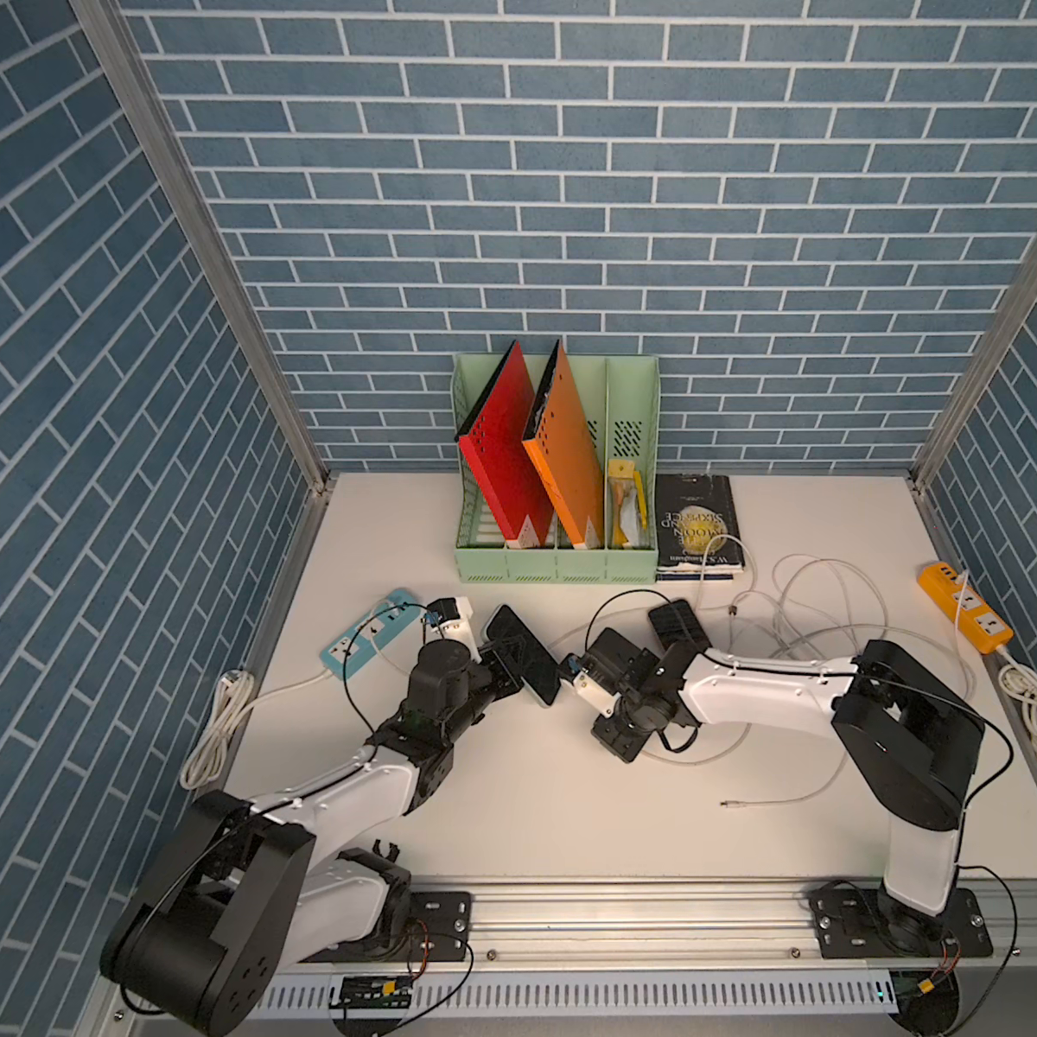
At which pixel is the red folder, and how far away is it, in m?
(491, 436), 0.885 m
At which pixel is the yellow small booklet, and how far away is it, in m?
(629, 496), 1.150 m
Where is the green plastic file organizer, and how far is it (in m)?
(618, 397), 1.090 m
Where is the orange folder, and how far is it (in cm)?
(556, 439), 89.2 cm
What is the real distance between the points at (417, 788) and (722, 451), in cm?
84.5
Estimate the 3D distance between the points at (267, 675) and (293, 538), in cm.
31.3
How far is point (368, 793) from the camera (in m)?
0.56
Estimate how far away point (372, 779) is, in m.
0.58
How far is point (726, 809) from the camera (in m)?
0.84
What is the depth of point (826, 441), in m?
1.22
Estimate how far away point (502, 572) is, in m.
1.05
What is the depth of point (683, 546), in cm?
109.2
